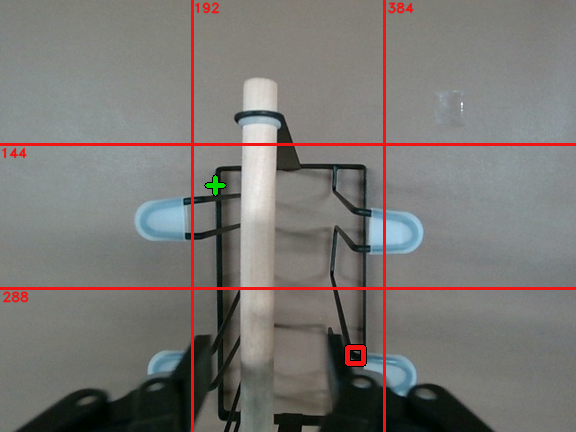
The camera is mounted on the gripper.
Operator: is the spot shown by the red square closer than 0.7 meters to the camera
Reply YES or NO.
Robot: YES
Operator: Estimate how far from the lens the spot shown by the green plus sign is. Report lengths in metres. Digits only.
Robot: 0.314
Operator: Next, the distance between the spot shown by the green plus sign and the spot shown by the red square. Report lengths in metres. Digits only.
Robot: 0.192
